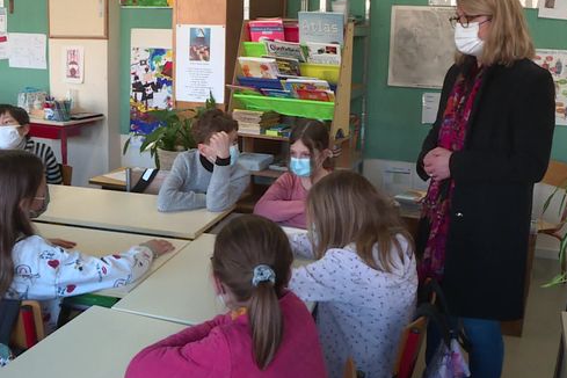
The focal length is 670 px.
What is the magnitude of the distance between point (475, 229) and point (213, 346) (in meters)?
1.04

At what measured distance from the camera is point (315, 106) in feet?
11.8

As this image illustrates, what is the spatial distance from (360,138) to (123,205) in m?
2.05

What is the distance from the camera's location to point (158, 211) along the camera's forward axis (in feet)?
9.21

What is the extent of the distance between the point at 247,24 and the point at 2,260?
7.54 feet

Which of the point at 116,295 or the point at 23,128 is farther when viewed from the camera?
the point at 23,128

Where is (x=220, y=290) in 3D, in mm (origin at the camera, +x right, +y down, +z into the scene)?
(-133, 216, 1440)

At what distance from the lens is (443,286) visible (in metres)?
2.13

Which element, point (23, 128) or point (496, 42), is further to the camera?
point (23, 128)

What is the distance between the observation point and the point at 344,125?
12.2ft

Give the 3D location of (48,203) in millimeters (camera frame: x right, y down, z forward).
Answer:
(-990, 61, 2841)

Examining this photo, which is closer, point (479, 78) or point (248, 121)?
point (479, 78)

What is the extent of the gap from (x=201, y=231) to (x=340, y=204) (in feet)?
2.88

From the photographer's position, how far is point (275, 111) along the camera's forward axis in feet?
12.3

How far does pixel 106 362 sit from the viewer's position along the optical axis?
5.02 ft

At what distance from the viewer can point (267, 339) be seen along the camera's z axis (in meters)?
1.30

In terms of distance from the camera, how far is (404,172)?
4504 mm

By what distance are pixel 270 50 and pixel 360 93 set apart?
896 millimetres

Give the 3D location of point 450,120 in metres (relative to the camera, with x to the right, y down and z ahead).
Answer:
(0.53, -0.22, 2.14)

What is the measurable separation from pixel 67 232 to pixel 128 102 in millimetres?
2847

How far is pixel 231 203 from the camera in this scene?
9.33 ft

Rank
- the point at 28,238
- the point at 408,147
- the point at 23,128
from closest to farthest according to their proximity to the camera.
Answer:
the point at 28,238
the point at 23,128
the point at 408,147

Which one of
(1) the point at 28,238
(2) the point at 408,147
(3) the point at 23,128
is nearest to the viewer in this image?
(1) the point at 28,238
